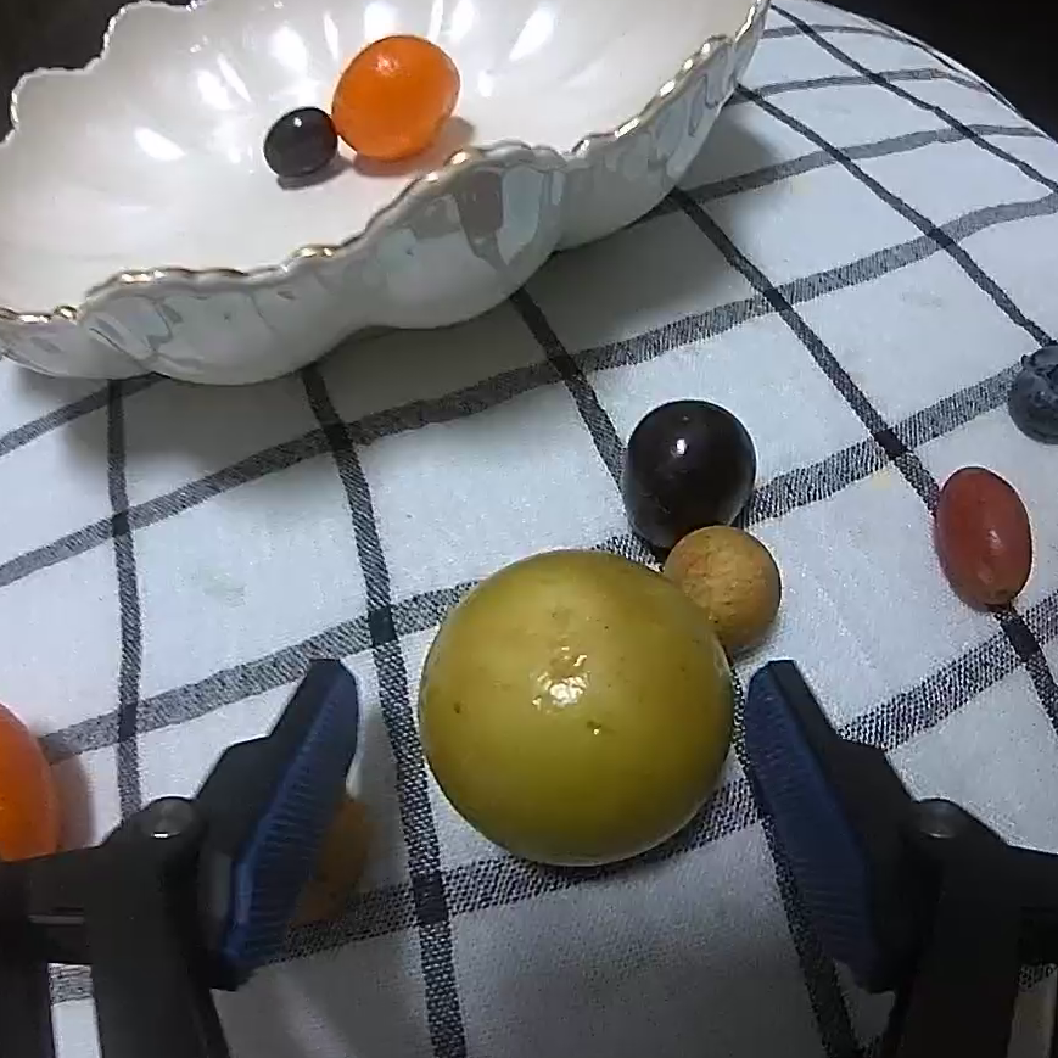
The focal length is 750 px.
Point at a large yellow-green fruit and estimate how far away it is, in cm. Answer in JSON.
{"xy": [575, 707], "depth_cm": 9.1}
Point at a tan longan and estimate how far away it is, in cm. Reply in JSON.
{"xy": [722, 583], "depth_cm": 12.1}
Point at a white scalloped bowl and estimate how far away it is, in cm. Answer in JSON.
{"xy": [340, 250], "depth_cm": 12.4}
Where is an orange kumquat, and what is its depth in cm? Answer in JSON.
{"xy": [393, 94], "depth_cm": 21.1}
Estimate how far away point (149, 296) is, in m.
0.113
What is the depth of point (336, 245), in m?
0.124
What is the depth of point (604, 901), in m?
0.107
